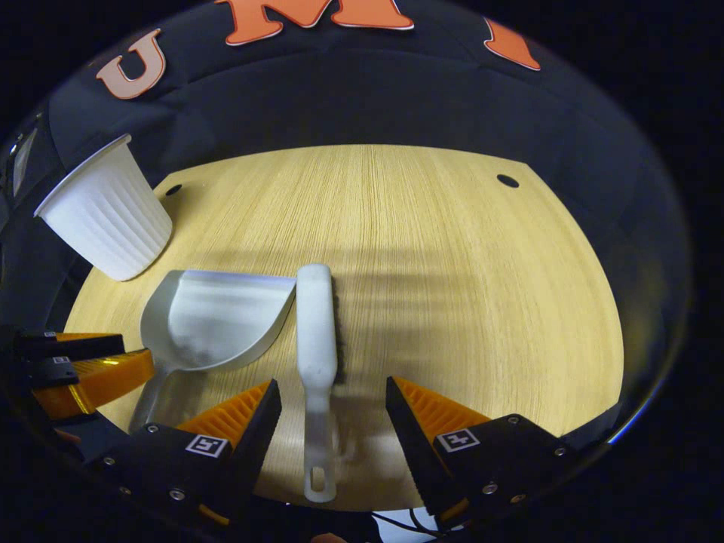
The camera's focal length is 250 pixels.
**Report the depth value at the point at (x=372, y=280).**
approx. 267 millimeters

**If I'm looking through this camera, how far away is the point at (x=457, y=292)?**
approx. 257 millimeters

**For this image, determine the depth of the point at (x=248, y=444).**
approx. 64 millimeters

